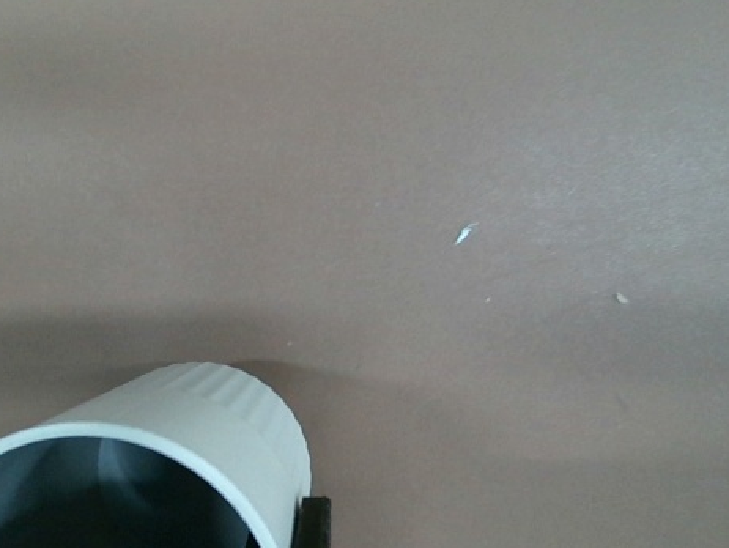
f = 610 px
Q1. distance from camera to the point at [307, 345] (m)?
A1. 0.229 meters

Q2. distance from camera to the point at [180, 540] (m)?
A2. 0.202 meters

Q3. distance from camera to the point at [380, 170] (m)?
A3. 0.229 meters

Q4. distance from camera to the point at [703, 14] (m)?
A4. 0.226 meters

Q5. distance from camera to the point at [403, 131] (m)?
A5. 0.228 meters

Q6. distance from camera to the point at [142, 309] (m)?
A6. 0.230 meters

